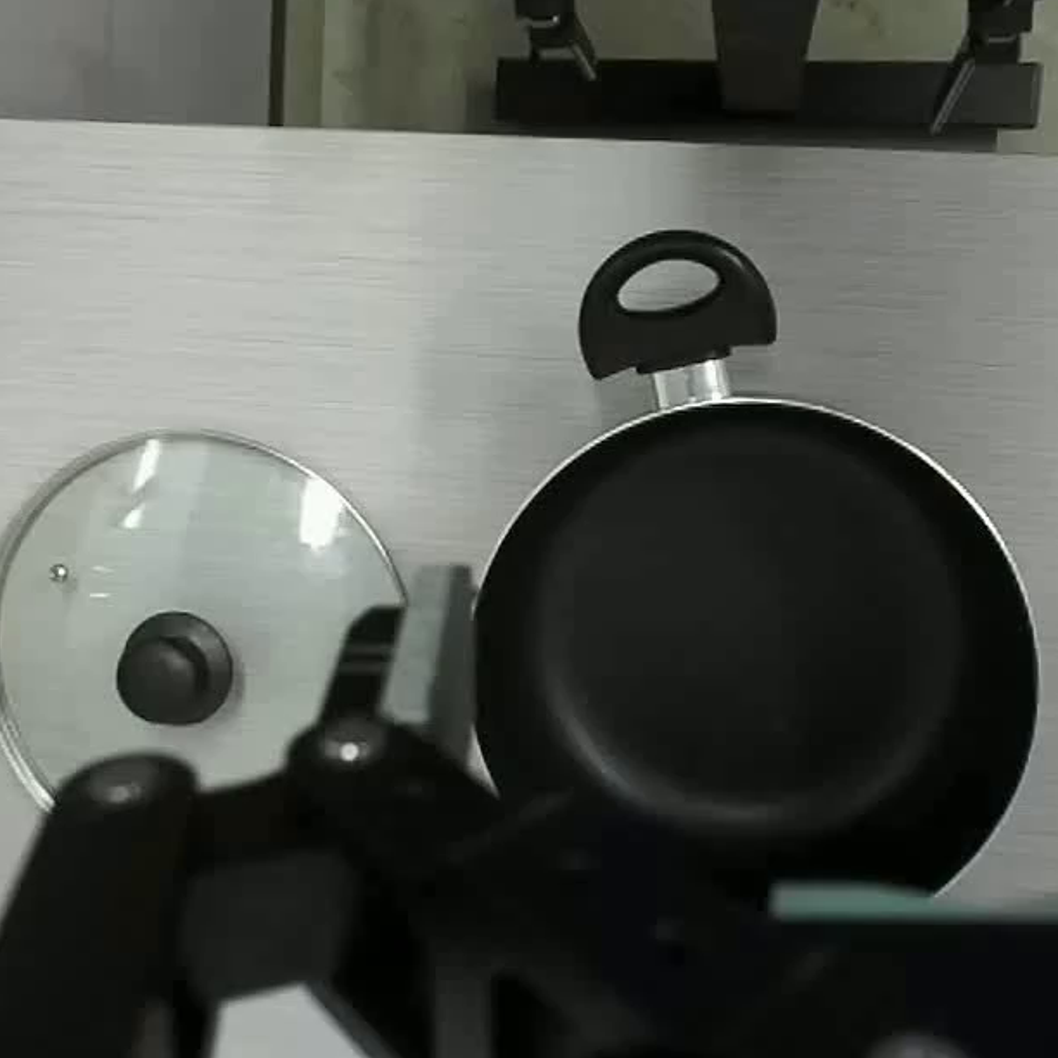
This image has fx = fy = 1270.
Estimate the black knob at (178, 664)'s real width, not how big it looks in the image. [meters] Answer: It measures about 0.058 m.
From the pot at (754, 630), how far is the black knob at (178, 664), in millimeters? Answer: About 287 mm.
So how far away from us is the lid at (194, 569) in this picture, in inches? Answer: The lid at (194, 569) sits about 27.3 in away.
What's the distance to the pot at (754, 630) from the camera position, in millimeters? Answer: It's roughly 633 mm from the lens.
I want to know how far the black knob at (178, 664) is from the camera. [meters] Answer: Its depth is about 0.631 m.
